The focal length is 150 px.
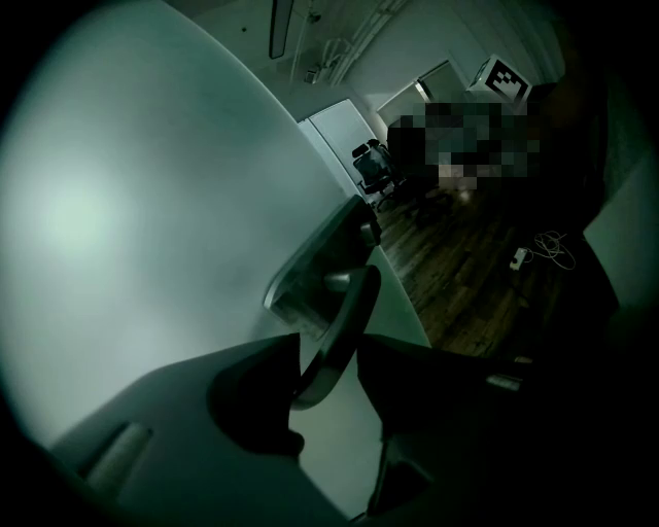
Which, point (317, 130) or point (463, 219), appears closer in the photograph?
point (463, 219)

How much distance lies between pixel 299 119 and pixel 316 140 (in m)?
0.569

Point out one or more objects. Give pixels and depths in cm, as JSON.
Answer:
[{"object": "floor", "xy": [464, 278], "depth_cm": 93.7}]

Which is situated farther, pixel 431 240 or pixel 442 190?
pixel 442 190

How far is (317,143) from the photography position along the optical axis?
8.670 ft

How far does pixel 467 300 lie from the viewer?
829mm

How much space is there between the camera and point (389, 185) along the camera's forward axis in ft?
8.384

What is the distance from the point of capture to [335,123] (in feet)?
8.523

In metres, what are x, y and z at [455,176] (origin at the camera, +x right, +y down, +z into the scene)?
(1.952, -1.299, 1.844)

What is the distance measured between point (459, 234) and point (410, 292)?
77.1 centimetres

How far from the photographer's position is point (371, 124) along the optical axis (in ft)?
9.066

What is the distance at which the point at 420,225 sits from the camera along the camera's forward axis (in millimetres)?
1657

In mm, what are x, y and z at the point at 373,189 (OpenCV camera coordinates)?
(781, -1266, 2603)

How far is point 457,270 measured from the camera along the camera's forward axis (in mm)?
1016

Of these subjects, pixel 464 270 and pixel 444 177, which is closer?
pixel 464 270

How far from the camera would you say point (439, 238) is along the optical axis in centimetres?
135.3

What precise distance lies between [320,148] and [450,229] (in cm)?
272.5

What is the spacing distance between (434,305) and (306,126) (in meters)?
3.554
